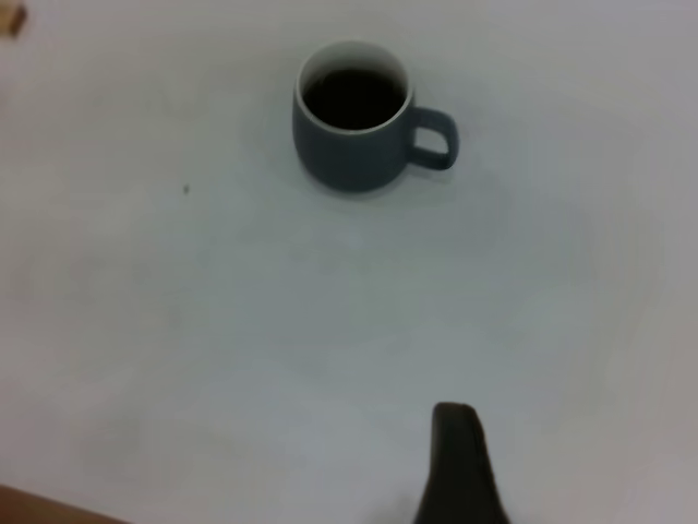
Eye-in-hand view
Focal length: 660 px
estimated 3D distance, the cup located at (x=349, y=147) to pixel (x=606, y=397) - 25.4 cm
the cup located at (x=349, y=147) camera depth - 47.7 cm
pixel (x=251, y=134) distance from viewpoint - 54.8 cm
distance from camera to pixel (x=606, y=397) - 47.2 cm
pixel (x=378, y=224) depth from viewpoint - 51.9 cm
pixel (x=507, y=245) camera range - 51.3 cm
pixel (x=440, y=386) or pixel (x=652, y=153) farther away - pixel (x=652, y=153)
pixel (x=366, y=182) depth value - 51.8 cm
